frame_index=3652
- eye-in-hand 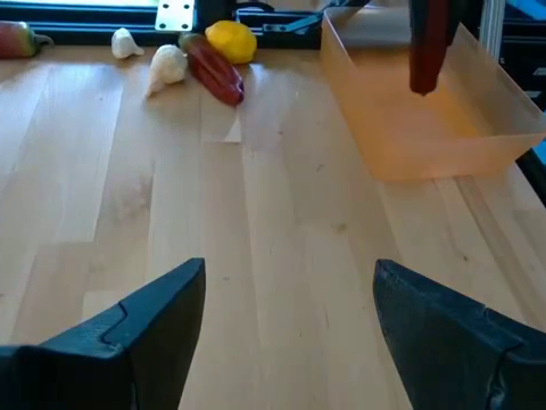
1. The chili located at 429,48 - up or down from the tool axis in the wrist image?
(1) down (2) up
2
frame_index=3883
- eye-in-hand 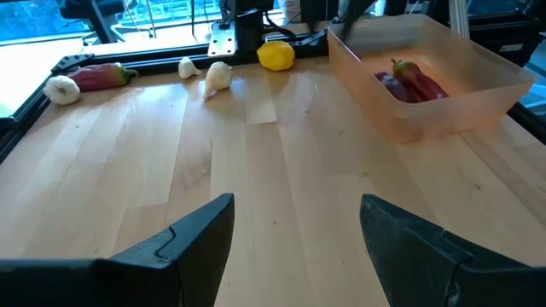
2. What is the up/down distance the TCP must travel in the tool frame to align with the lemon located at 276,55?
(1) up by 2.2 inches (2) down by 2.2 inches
1
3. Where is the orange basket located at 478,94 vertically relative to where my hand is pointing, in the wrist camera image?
Up by 0.5 inches
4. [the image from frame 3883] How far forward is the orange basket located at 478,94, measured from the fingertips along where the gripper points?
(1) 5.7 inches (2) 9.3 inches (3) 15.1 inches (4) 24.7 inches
2
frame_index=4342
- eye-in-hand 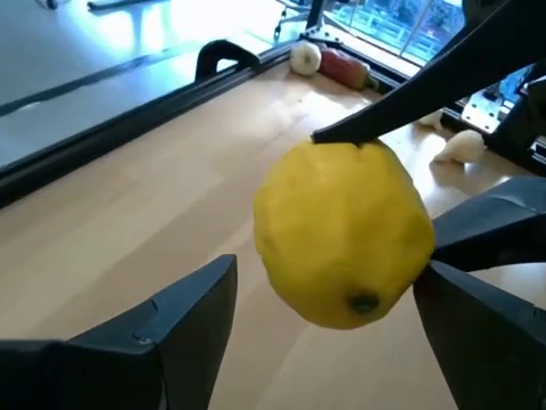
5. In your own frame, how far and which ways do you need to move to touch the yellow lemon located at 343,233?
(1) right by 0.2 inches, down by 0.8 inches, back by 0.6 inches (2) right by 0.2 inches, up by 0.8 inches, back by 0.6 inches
2
